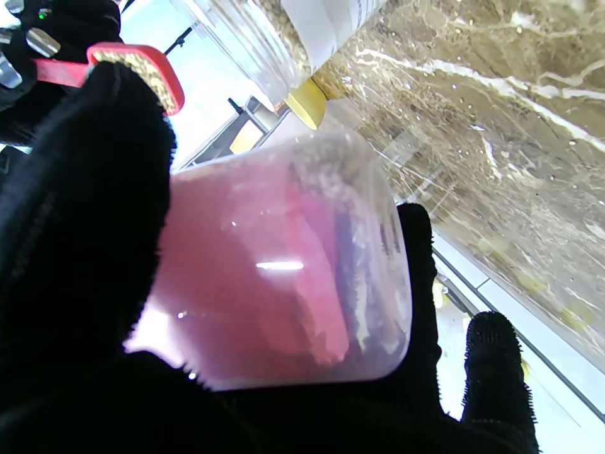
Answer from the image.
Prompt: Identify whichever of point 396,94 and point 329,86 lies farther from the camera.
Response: point 329,86

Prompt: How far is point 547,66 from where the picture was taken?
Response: approximately 13.8 centimeters

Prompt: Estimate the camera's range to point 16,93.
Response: approximately 16.2 centimeters

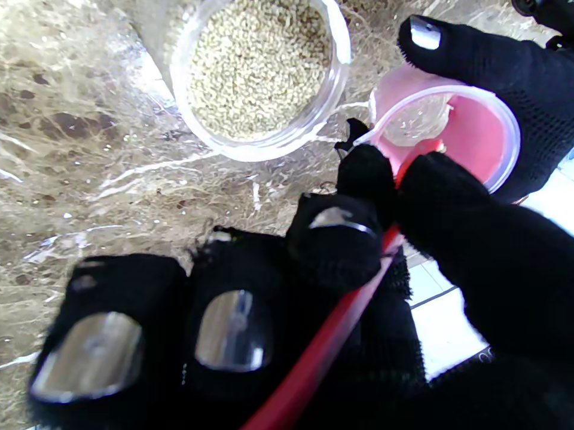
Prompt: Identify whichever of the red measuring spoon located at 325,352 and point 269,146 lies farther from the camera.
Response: point 269,146

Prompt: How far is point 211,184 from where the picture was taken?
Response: approximately 28.8 centimeters

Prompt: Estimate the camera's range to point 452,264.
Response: approximately 7.2 centimeters

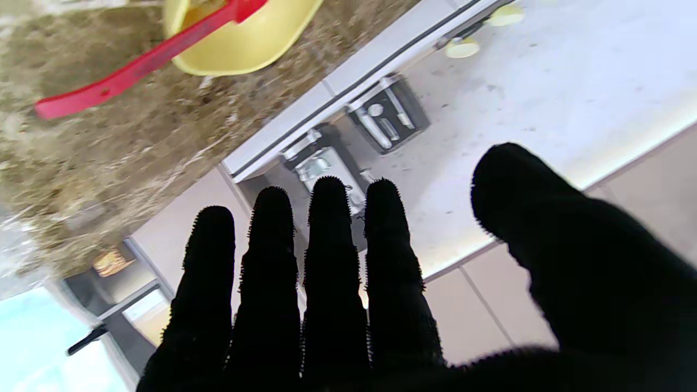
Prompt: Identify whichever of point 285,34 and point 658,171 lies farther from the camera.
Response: point 658,171

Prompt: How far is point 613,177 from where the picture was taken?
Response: approximately 43.2 centimeters

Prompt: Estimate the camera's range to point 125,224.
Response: approximately 45.0 centimeters

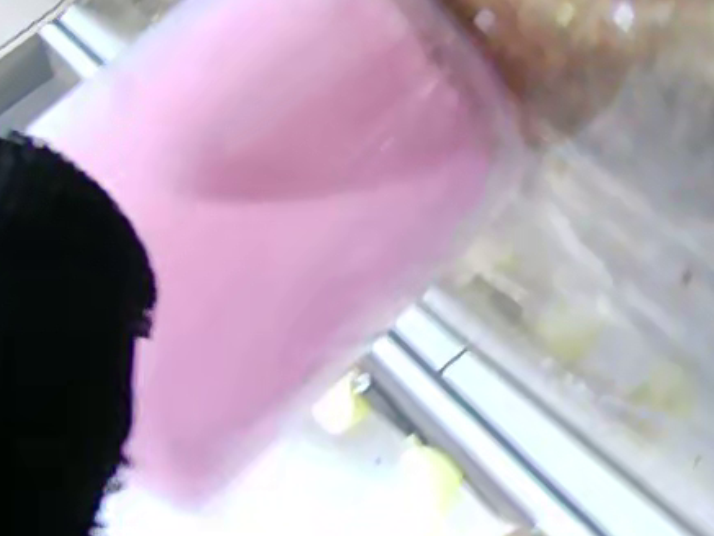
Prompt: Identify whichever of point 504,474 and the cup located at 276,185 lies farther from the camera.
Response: point 504,474

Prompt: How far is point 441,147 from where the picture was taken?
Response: approximately 14.0 centimeters

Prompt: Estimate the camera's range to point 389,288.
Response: approximately 14.6 centimeters

